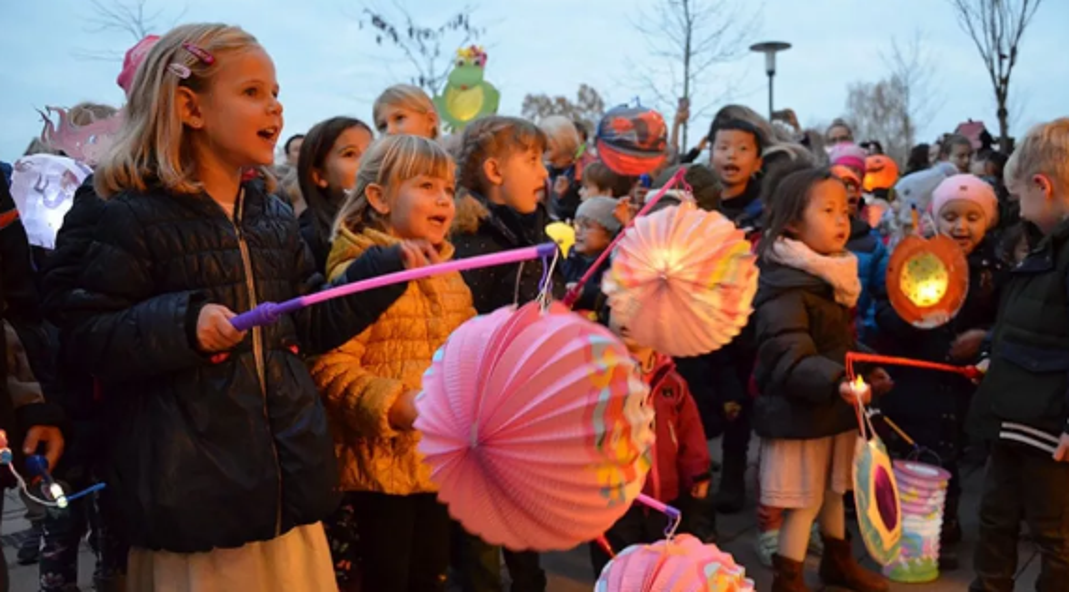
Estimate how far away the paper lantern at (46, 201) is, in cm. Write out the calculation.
Endpoints: (51, 154), (51, 249)
Physical span ~ 33.4 cm
Span in pixels = 249 - 154 = 95 px
Focal length ~ 870 px
Depth = focal length * physical span / span in pixels = 870 * 33.4 / 95 = 305.9 cm
